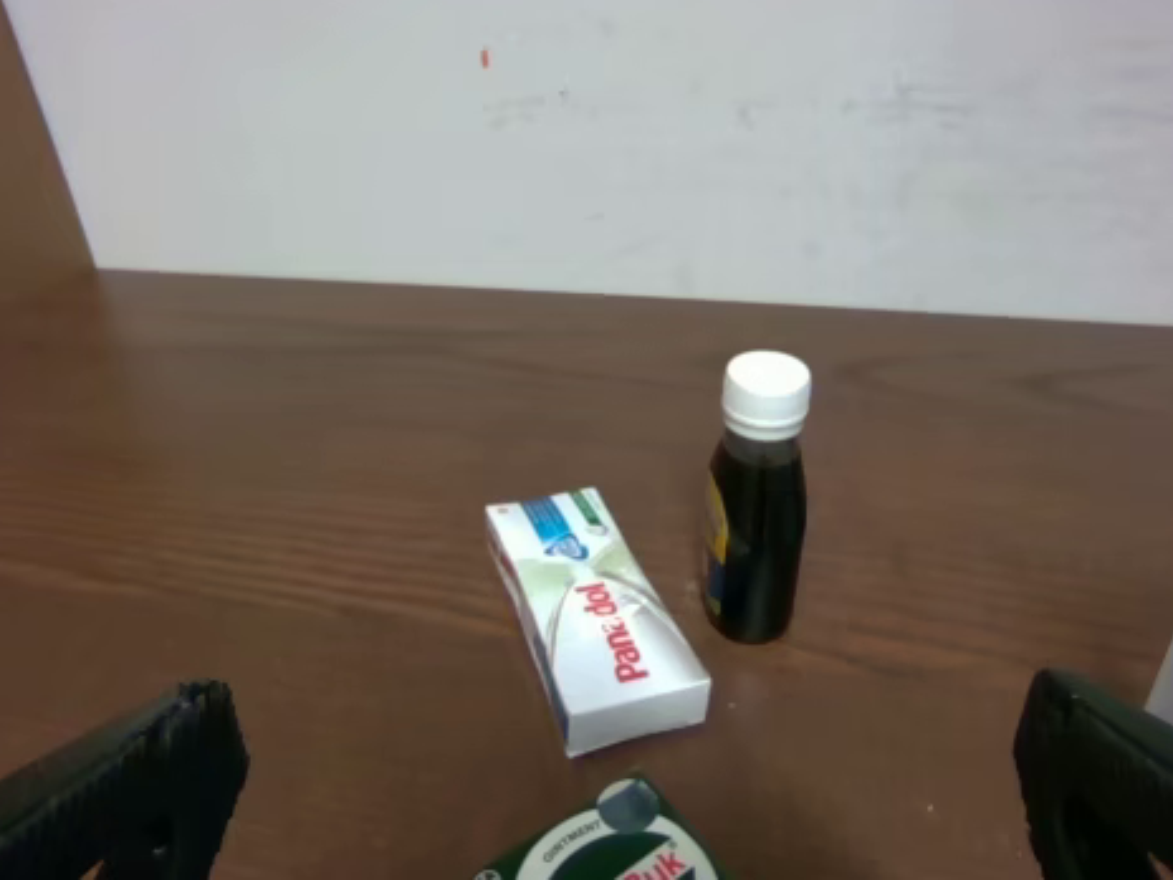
- Tell me if the white cap would slide into a 0.054 metres opening without touching the sides. Reply YES or NO.
- YES
- Tell me if the white Panadol box would slide into a 0.022 metres opening without touching the sides. Reply YES or NO.
- NO
- Estimate the distance between the camera and the white Panadol box.
- approx. 0.276 metres
